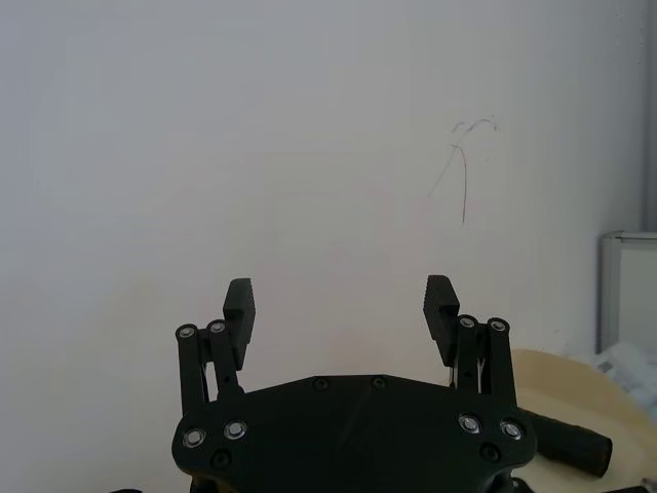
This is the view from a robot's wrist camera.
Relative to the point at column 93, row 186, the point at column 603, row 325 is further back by 600 mm.
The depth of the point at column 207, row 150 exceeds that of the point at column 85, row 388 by 49 mm.
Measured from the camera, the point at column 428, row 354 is 575 mm away.
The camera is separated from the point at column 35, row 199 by 284 mm.
